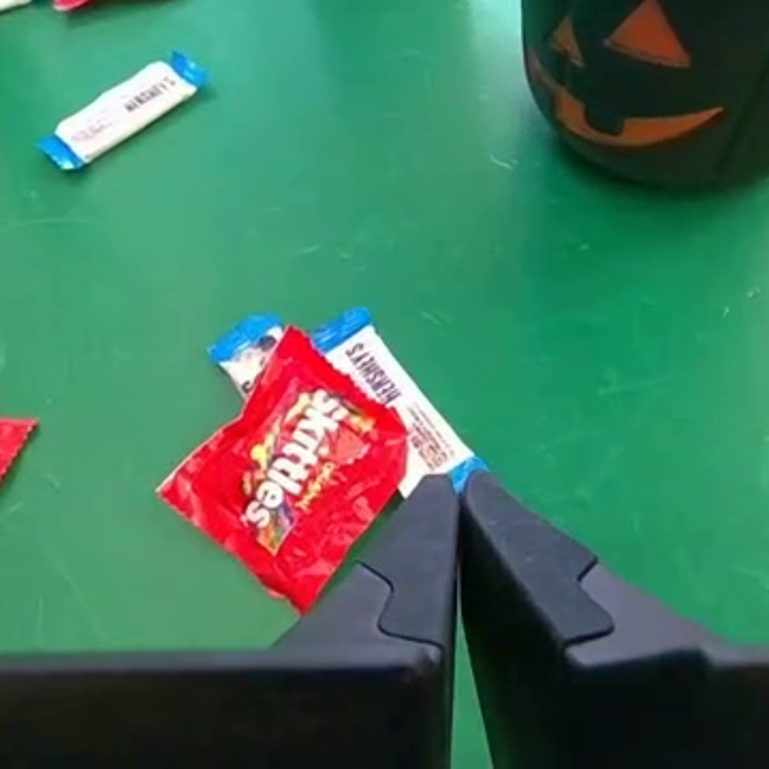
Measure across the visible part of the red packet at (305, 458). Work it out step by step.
Actual size ≈ 7.5 cm
Edge pixels: (230, 552), (359, 393)
Apparent size = √((359 - 230)² + (552 - 393)²) = 205 px
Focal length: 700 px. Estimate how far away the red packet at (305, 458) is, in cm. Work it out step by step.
Depth = focal length · actual size / apparent size = 700 · 7.5 / 205 = 25.6 cm
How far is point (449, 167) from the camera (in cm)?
34.1
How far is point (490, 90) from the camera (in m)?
0.364
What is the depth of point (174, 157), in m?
0.361
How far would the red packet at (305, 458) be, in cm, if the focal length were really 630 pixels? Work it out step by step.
Depth = focal length · actual size / apparent size = 630 · 7.5 / 205 = 23.0 cm
